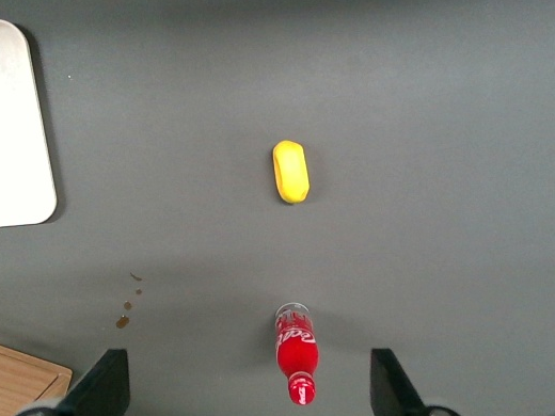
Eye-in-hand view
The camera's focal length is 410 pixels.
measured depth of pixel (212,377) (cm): 62.1
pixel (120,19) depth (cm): 53.7
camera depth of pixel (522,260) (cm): 60.8
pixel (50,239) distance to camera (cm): 58.0
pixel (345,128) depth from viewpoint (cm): 56.9
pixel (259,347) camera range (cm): 61.6
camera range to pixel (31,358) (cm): 59.6
